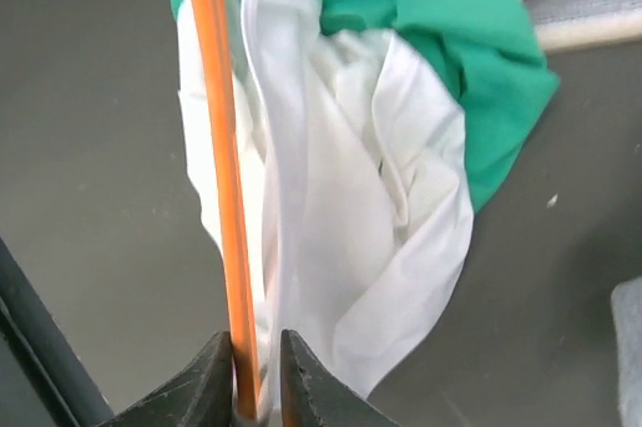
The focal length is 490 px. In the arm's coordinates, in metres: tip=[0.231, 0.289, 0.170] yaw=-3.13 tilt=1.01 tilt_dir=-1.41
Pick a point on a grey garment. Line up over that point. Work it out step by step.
Grey garment: at (637, 299)
Where the gripper would land: (255, 341)
Gap right in the picture ≈ 0.144 m
Gap up in the picture ≈ 0.016 m
Picture right, in the arm's axes = (cos(yaw), sin(yaw)) = (cos(-3.13), sin(-3.13)) = (-1.000, -0.012)
Picture up, in the arm's axes = (-sin(yaw), cos(yaw)) = (0.012, -1.000)
Move = gap right × picture right + gap up × picture up = 0.144 × (-1.000, -0.012) + 0.016 × (0.012, -1.000) = (-0.144, -0.018) m
New position = tip + move = (0.231, 0.289) + (-0.144, -0.018) = (0.087, 0.271) m
Distance to move = √((-0.144)² + (-0.018)²) = 0.145 m
Lined up before the move (within 0.02 m)? 0.145 ≥ 0.02, so no
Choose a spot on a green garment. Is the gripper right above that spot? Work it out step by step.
Green garment: at (465, 21)
Where the gripper would land: (255, 341)
Gap right in the picture ≈ 0.083 m
Gap up in the picture ≈ 0.156 m
Picture right, in the arm's axes = (cos(yaw), sin(yaw)) = (cos(-3.13), sin(-3.13)) = (-1.000, -0.012)
Picture up, in the arm's axes = (-sin(yaw), cos(yaw)) = (0.012, -1.000)
Move = gap right × picture right + gap up × picture up = 0.083 × (-1.000, -0.012) + 0.156 × (0.012, -1.000) = (-0.081, -0.157) m
New position = tip + move = (0.231, 0.289) + (-0.081, -0.157) = (0.150, 0.132) m
Distance to move = √((-0.081)² + (-0.157)²) = 0.177 m
Lined up (within 0.02 m)? 0.177 ≥ 0.02, so no
